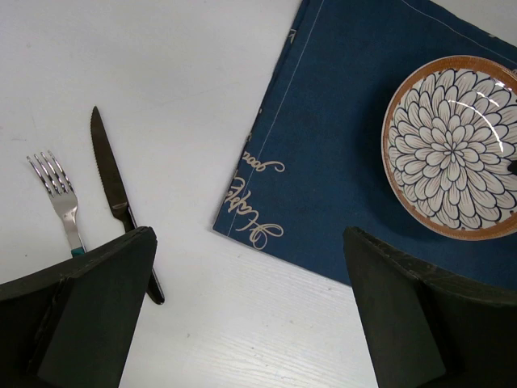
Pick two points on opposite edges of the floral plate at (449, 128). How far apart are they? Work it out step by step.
Real span ~ 19.7 cm
Edges: (449, 57), (449, 236)
Apparent span = 236 - 57 = 179 px
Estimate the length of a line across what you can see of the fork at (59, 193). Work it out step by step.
Real span ~ 9.7 cm
Edges: (40, 153), (81, 239)
Apparent span = sqrt((81 - 40)**2 + (239 - 153)**2) = 95 px
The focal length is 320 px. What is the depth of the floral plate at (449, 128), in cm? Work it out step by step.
Depth = focal length * real span / apparent span = 320 * 19.7 / 179 = 35.2 cm
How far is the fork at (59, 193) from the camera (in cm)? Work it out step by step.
Depth = focal length * real span / apparent span = 320 * 9.7 / 95 = 32.7 cm
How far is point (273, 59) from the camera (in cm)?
35.4
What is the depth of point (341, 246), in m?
0.353
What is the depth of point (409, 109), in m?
0.358
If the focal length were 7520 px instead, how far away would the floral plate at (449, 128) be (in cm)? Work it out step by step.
Depth = focal length * real span / apparent span = 7520 * 19.7 / 179 = 827.6 cm
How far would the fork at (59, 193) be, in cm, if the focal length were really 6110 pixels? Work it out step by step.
Depth = focal length * real span / apparent span = 6110 * 9.7 / 95 = 623.9 cm
